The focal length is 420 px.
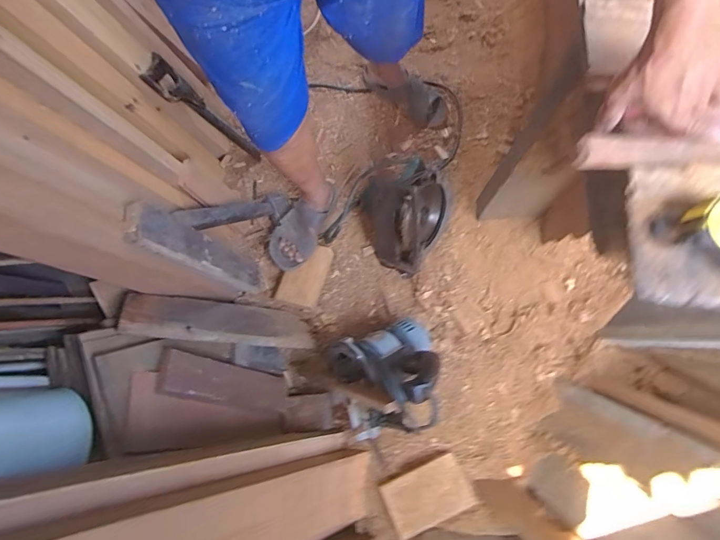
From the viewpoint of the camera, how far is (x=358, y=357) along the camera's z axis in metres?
0.811

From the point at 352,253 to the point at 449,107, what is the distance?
529mm

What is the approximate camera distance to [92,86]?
80.4cm

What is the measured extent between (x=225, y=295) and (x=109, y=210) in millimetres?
298

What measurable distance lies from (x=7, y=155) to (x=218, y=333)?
0.437 meters

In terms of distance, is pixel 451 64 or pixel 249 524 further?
pixel 451 64

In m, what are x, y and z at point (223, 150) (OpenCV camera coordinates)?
(-0.377, -0.330, 1.151)

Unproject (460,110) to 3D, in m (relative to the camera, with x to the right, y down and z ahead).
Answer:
(0.290, -0.459, 1.191)

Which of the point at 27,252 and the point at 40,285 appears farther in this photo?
the point at 40,285

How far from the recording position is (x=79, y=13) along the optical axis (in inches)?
31.46

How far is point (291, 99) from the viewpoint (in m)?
0.660

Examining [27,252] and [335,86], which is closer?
[27,252]

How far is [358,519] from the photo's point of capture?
83.2cm

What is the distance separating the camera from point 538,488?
792mm

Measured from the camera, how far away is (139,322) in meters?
0.773

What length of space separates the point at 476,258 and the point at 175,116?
81.7cm

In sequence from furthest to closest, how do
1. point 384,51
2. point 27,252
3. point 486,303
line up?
1. point 486,303
2. point 384,51
3. point 27,252

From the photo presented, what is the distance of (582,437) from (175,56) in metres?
1.228

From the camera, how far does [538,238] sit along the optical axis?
98.4 cm

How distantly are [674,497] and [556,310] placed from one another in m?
0.428

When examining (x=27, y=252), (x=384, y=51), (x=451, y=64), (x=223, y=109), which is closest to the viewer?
(x=27, y=252)

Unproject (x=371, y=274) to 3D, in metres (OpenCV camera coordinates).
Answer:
(0.029, 0.011, 1.042)

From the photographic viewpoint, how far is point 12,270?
0.850 meters
